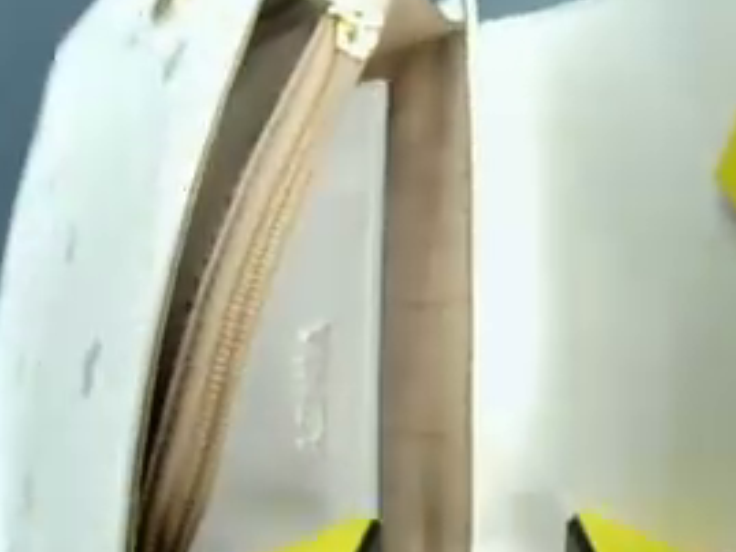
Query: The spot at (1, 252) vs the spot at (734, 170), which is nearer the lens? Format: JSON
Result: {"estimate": "spot at (734, 170)"}
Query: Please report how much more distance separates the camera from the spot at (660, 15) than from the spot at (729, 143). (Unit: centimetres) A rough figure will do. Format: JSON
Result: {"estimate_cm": 2}
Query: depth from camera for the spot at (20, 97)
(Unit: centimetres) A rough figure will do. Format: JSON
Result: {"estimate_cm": 18}
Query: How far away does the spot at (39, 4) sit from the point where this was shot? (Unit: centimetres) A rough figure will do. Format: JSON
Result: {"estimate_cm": 19}
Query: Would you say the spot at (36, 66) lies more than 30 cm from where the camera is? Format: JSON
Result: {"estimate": false}
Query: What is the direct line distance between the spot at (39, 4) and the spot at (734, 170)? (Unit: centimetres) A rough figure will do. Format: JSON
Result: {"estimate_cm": 24}
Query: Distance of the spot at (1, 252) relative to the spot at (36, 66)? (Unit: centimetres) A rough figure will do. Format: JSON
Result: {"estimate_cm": 7}
